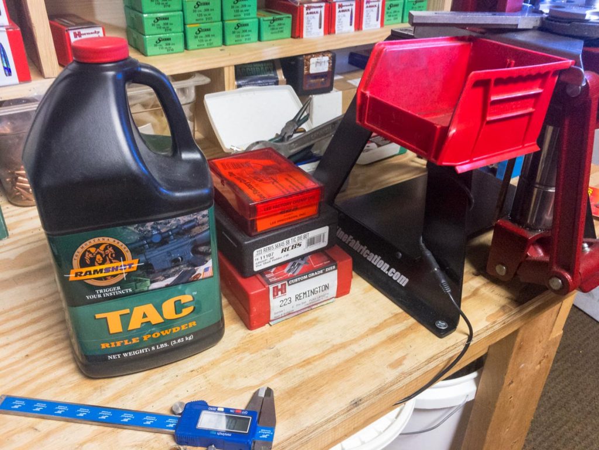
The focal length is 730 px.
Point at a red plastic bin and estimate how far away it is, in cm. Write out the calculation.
Location: (458, 97)
Edges: (358, 94), (548, 101)
Apparent size = √((548 - 358)² + (101 - 94)²) = 190 px
Real size ≈ 17.9 cm
Depth = focal length · real size / apparent size = 730 · 17.9 / 190 = 68.8 cm
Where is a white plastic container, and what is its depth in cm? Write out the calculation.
Location: (251, 113)
Edges: (210, 122), (300, 104)
Apparent size = √((300 - 210)² + (122 - 104)²) = 92 px
Real size ≈ 13.8 cm
Depth = focal length · real size / apparent size = 730 · 13.8 / 92 = 109.5 cm
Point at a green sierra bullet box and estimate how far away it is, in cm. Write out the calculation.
Location: (154, 21)
Edges: (125, 19), (182, 24)
Apparent size = √((182 - 125)² + (24 - 19)²) = 57 px
Real size ≈ 8.1 cm
Depth = focal length · real size / apparent size = 730 · 8.1 / 57 = 103.7 cm
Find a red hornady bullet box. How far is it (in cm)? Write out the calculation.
Location: (287, 286)
Edges: (228, 299), (350, 272)
Apparent size = √((350 - 228)² + (299 - 272)²) = 125 px
Real size ≈ 13.2 cm
Depth = focal length · real size / apparent size = 730 · 13.2 / 125 = 77.1 cm
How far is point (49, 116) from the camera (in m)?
0.616
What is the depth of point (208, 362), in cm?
72.6
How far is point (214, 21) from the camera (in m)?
1.069
